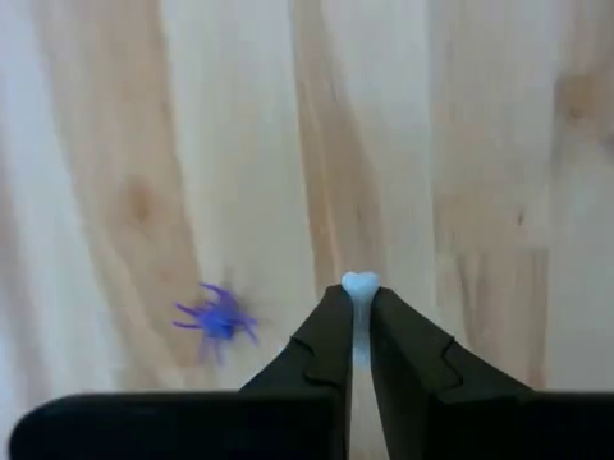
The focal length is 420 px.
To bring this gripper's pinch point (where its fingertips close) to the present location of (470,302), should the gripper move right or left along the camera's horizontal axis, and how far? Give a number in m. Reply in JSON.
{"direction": "right", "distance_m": 0.049}

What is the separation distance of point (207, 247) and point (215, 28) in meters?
0.077

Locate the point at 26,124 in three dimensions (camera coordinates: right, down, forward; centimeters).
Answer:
(-10.0, -3.8, 15.0)

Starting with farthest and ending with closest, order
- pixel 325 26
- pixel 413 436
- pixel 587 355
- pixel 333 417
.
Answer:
pixel 587 355
pixel 325 26
pixel 413 436
pixel 333 417

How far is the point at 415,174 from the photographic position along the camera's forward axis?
149 mm

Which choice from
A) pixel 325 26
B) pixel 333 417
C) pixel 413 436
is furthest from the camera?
pixel 325 26

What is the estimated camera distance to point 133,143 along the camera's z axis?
0.494 ft

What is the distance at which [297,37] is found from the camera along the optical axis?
0.140 metres

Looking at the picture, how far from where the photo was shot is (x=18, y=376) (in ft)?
0.570

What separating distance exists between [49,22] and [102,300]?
101 mm

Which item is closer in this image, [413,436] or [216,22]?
[413,436]

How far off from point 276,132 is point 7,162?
99 mm

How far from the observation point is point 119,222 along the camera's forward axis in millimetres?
157

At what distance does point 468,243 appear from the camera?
154 millimetres

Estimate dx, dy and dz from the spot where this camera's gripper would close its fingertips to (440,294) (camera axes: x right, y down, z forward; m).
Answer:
(0.037, 0.005, 0.050)

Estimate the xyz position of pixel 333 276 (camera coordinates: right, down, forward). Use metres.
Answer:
(0.010, 0.018, 0.159)

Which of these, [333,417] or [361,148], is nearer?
[333,417]

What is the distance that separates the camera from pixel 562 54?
137 mm

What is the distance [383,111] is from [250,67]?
0.158ft

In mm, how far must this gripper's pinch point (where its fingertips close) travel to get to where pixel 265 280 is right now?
60

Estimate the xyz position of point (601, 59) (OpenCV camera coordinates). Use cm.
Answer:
(10.1, -5.9, 13.7)

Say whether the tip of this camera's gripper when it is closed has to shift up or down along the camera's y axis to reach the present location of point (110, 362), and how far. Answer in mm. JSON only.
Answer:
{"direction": "down", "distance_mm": 34}

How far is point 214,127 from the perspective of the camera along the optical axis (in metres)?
0.148

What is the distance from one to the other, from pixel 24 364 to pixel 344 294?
0.149 metres

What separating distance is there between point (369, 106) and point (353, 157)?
0.060 ft

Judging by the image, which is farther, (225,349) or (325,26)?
(225,349)

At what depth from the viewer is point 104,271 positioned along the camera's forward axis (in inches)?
6.37
